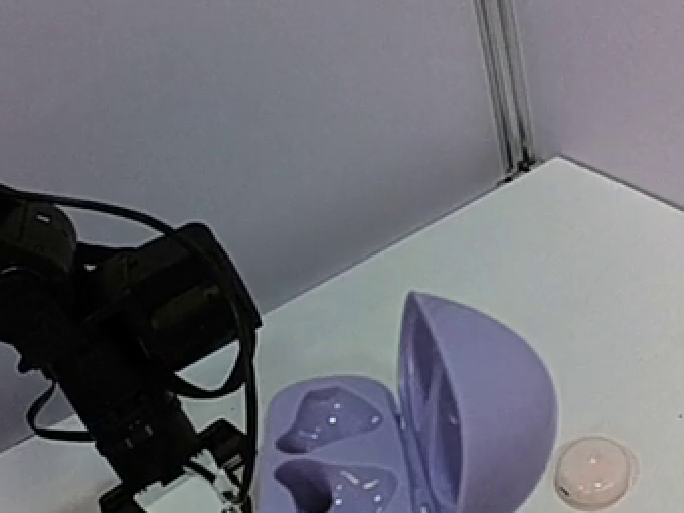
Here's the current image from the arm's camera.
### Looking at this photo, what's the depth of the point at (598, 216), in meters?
approximately 0.658 meters

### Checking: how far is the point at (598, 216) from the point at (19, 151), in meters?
approximately 0.558 meters

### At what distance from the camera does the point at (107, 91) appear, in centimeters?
approximately 58.5 centimeters

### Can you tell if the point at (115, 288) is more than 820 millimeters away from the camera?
no

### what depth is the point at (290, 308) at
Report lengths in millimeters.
approximately 670 millimeters

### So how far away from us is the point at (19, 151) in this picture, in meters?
approximately 0.567 meters

